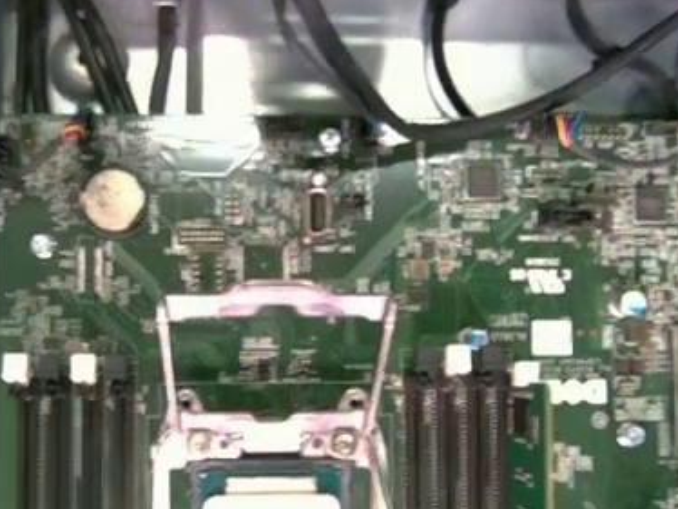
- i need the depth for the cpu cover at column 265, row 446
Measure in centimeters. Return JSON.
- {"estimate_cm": 22.3}
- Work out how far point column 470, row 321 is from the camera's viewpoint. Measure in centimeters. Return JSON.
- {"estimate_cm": 24.4}
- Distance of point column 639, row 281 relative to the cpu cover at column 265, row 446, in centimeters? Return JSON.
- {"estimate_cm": 13.8}
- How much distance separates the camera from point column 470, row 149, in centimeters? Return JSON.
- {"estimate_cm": 25.3}
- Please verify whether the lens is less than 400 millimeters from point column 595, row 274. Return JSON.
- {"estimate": true}
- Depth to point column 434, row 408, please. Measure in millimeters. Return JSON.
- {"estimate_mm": 234}
